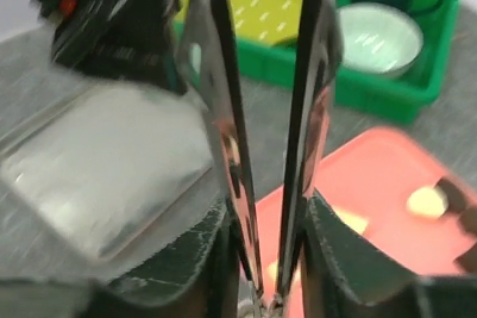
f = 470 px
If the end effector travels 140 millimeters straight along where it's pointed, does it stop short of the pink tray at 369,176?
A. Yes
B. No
A
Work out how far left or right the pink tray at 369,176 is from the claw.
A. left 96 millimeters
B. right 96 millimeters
B
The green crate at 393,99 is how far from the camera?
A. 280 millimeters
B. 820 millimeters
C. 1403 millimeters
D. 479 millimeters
D
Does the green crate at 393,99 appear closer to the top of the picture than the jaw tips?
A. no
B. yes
B
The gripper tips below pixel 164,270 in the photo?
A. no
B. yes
A
